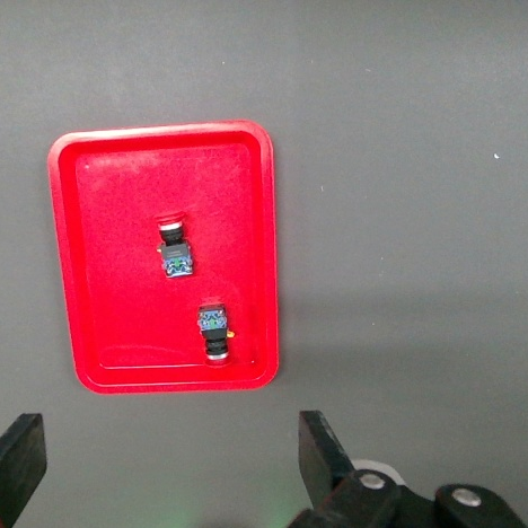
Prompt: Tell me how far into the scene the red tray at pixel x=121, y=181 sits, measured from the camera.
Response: roughly 54 cm

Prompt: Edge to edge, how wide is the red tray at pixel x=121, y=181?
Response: roughly 27 cm

